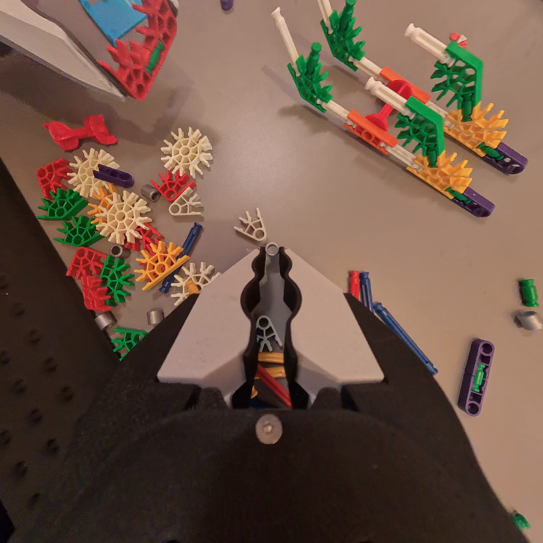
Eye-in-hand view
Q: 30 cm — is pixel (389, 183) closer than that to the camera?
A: Yes
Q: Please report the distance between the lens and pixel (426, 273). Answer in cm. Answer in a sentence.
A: Pixel (426, 273) is at a depth of 15.6 cm.
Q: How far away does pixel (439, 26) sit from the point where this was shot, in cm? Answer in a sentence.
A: The camera sees pixel (439, 26) at a depth of 17.0 cm.
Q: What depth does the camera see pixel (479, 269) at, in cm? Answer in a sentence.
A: Looking through the camera, pixel (479, 269) is about 15.4 cm away.
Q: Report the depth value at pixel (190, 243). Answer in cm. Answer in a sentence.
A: Pixel (190, 243) appears at a camera distance of 16.3 cm.
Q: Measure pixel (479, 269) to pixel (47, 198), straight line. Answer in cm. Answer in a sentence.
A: A string stretched from pixel (479, 269) to pixel (47, 198) would measure 31.6 cm.
